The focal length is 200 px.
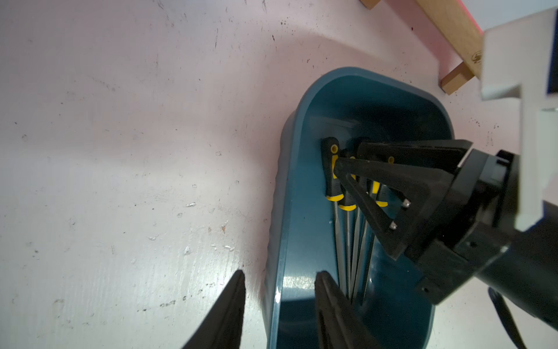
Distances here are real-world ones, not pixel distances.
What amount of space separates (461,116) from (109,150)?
40.7cm

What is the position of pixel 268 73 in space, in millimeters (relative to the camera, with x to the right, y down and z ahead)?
(-10, -85, 179)

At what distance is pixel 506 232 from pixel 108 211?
243 mm

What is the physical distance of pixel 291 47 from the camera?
18.5 cm

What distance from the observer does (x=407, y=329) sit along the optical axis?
0.191 meters

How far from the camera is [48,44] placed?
13.0 centimetres

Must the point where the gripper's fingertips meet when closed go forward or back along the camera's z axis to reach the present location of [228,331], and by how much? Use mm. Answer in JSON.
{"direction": "back", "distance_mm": 27}

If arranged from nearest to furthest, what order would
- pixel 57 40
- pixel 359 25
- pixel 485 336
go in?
1. pixel 57 40
2. pixel 359 25
3. pixel 485 336

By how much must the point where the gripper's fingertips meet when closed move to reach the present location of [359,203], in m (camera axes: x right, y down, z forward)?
(0.065, -0.026, 0.065)

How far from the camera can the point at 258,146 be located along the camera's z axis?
0.181 metres

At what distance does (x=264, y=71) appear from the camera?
17.8 cm

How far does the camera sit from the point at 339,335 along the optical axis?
0.210 ft

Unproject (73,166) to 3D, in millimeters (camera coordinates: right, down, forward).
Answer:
(-147, -3, 139)

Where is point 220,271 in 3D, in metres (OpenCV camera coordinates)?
(-0.054, 0.084, 0.177)

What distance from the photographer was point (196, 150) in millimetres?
164

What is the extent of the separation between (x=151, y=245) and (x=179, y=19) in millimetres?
170

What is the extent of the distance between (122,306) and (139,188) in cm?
8.8

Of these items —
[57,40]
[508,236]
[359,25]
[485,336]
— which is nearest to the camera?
[508,236]

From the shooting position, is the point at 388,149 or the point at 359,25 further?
the point at 359,25

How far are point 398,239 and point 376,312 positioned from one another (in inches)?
5.33

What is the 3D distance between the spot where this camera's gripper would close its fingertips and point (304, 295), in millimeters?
133

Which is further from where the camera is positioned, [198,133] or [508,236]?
[198,133]

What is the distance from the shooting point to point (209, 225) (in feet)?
0.563

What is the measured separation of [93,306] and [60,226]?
6.2 cm

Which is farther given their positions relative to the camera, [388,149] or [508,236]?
[388,149]

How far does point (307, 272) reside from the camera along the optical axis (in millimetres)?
206

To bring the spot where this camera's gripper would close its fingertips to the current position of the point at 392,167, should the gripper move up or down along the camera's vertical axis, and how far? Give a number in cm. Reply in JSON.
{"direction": "up", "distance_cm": 5.3}
